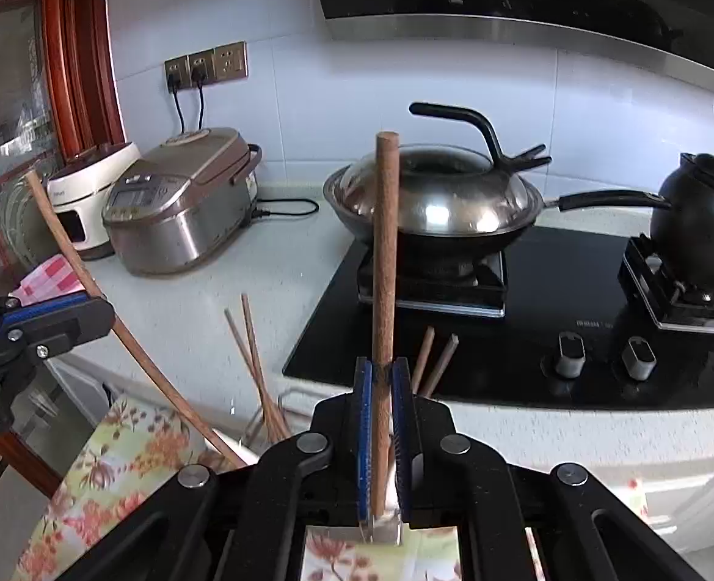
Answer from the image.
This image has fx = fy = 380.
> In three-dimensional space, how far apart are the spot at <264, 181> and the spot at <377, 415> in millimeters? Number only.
898
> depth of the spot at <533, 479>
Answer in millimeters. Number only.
73
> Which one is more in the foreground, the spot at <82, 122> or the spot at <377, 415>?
spot at <377, 415>
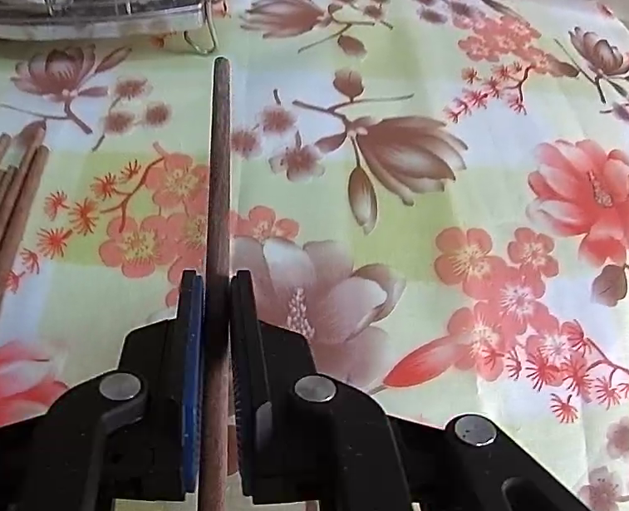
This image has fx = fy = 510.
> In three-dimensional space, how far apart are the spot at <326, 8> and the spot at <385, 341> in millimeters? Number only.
202
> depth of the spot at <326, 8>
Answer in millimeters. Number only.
280
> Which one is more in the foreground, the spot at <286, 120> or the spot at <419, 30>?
spot at <286, 120>
